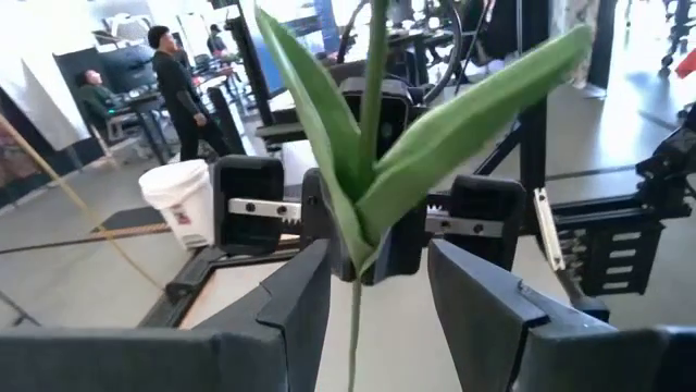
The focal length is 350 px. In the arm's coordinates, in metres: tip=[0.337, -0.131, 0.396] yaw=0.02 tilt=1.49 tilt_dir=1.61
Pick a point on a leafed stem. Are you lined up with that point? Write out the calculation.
Leafed stem: at (359, 163)
Spot straight below the gripper: (383, 261)
Offset right in the image ≈ -0.002 m
Offset up in the image ≈ 0.003 m
Image right, in the arm's axes = (cos(yaw), sin(yaw)) = (cos(0.02), sin(0.02)) = (1.000, 0.020)
Image up, in the arm's axes = (-sin(yaw), cos(yaw)) = (-0.020, 1.000)
Move = offset right × image right + offset up × image up = -0.002 × (1.000, 0.020) + 0.003 × (-0.020, 1.000) = (-0.002, 0.003) m
New position = tip + move = (0.337, -0.131) + (-0.002, 0.003) = (0.335, -0.128) m
Length of the move = √((-0.002)² + 0.003²) = 0.004 m
Lined up (within 0.02 m)? 0.004 < 0.02, so yes
